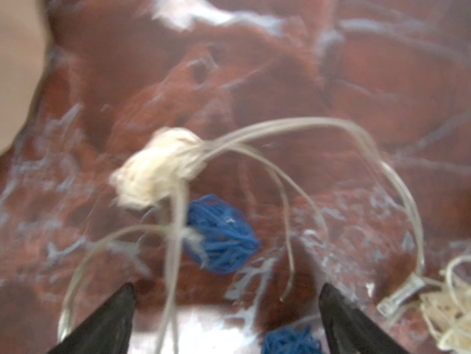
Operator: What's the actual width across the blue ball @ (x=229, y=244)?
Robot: 2.4 cm
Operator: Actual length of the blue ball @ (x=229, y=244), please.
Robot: 3.7 cm
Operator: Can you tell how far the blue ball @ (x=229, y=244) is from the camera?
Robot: 9.5 cm
